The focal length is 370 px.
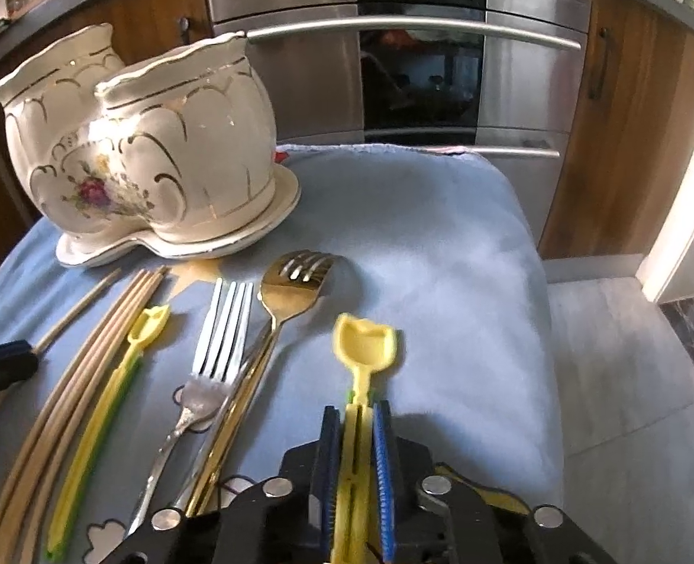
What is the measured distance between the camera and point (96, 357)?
5.99 inches

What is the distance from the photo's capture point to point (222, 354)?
0.150 m

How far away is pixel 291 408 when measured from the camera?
0.133 metres

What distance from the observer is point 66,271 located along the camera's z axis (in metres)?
0.213

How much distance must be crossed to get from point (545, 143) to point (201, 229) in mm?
634

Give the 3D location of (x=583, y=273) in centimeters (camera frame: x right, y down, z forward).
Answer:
(63.2, -4.2, 83.5)

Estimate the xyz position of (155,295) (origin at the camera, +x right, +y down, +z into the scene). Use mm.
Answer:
(-110, 5, 189)

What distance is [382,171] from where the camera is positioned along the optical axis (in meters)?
0.246

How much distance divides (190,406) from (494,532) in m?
0.125

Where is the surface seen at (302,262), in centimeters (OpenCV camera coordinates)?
(-2.1, -0.9, 17.3)

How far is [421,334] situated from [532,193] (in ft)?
2.062

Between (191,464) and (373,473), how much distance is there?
69 mm

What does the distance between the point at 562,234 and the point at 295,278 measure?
78.2 cm

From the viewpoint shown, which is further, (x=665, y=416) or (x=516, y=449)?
(x=665, y=416)

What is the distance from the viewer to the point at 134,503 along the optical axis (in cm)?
10.4

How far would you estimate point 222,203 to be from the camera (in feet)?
0.557

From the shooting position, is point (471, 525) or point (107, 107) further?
point (107, 107)

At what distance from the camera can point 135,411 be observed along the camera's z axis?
0.442 feet

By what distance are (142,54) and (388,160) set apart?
0.438 m

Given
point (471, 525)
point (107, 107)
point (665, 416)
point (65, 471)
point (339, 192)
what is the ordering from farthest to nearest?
point (665, 416), point (339, 192), point (107, 107), point (65, 471), point (471, 525)

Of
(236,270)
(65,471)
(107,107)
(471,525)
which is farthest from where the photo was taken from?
(236,270)

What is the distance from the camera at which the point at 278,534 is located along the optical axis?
63 mm

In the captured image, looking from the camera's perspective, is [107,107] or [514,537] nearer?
[514,537]
